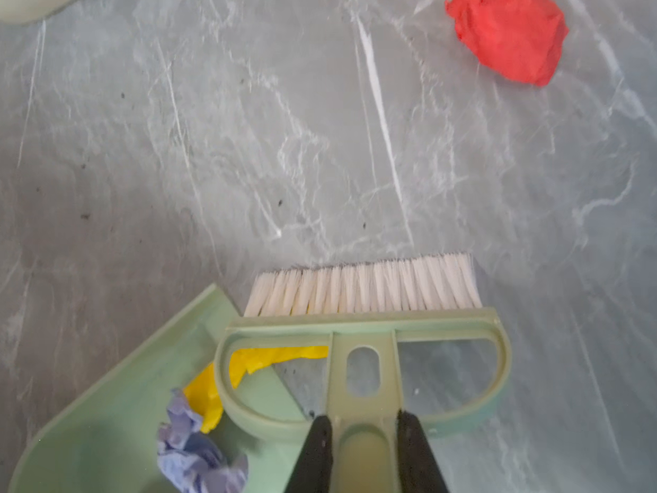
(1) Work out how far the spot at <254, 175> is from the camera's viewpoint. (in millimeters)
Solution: 203
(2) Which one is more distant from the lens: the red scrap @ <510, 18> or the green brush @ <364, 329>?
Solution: red scrap
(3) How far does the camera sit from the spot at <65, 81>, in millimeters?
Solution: 241
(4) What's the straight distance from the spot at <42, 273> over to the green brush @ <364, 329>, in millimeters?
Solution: 194
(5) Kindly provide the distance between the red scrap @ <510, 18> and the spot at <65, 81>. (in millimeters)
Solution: 268
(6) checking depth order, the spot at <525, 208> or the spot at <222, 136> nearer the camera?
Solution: spot at <525, 208>
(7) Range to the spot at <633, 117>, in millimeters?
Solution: 167
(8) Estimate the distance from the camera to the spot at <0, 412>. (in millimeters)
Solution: 205
